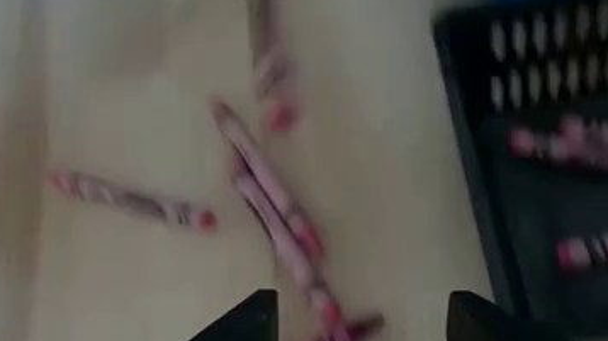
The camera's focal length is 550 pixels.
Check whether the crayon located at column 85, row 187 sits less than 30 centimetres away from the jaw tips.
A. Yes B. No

A

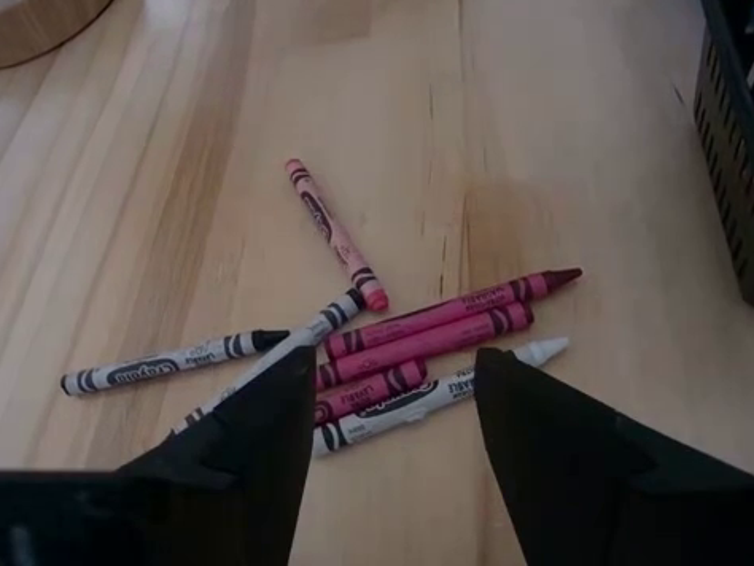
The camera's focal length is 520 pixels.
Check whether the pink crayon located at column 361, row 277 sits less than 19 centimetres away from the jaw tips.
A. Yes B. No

A

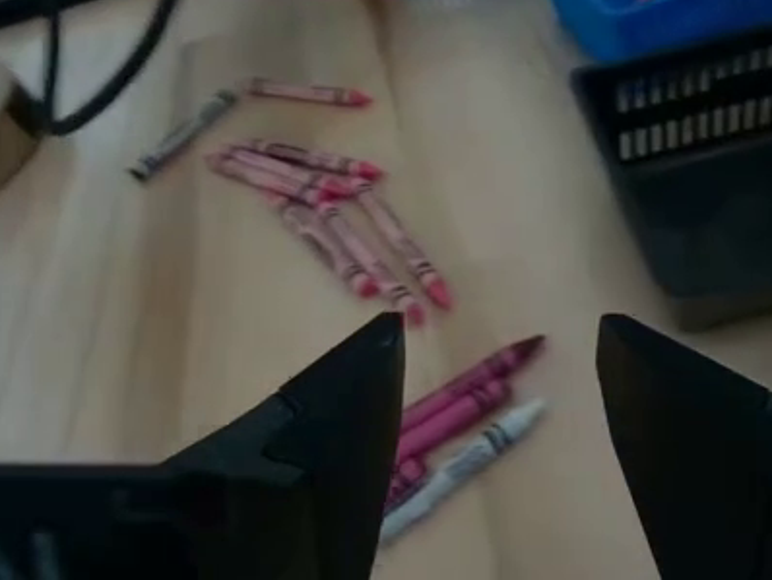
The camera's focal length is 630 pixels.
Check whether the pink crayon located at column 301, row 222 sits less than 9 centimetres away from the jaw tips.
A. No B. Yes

A

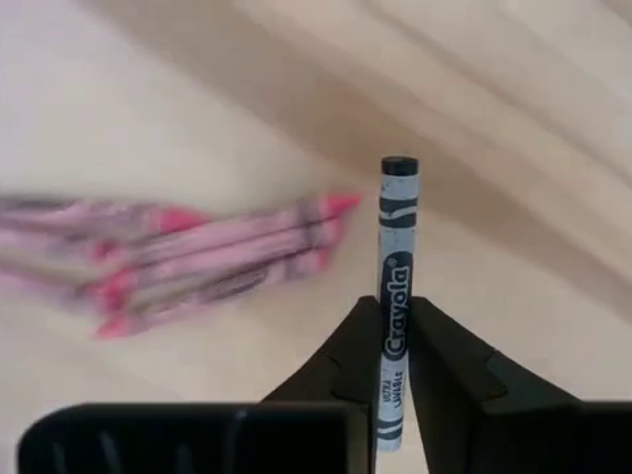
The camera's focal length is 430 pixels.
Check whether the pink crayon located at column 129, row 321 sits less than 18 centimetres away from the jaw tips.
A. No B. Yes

B

